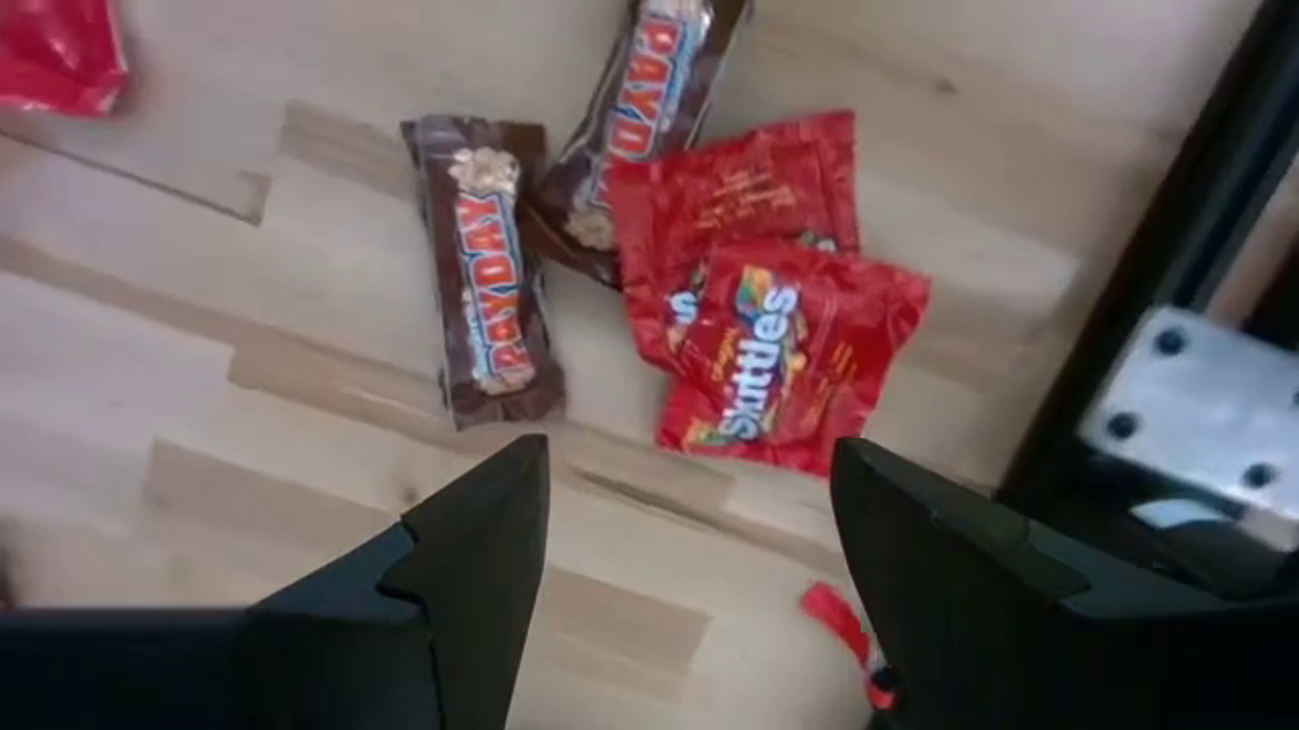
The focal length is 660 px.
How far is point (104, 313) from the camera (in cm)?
22.7
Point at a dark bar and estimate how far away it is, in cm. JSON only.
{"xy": [1239, 151], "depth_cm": 20.3}
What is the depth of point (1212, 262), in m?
0.210
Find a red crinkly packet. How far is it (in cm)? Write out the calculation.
Position in the image: (804, 325)
Edges: (767, 463), (822, 253)
Size in the image = √((822 − 767)² + (463 − 253)²) = 217 px
True size ≈ 7.6 cm
Depth = focal length × true size ÷ size in the image = 660 × 7.6 ÷ 217 = 23.1 cm
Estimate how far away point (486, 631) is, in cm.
7.2
